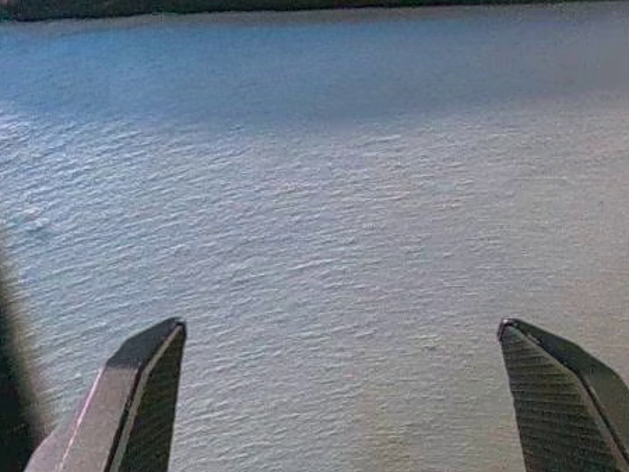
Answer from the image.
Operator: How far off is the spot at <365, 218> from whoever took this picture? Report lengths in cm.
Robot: 27.9
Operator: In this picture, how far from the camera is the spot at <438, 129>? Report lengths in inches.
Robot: 11.7
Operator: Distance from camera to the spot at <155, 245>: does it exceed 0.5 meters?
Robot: no
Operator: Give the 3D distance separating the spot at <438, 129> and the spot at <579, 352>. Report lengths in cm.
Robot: 22.0
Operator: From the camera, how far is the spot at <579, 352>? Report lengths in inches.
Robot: 3.6
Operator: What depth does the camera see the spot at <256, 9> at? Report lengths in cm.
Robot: 23.4
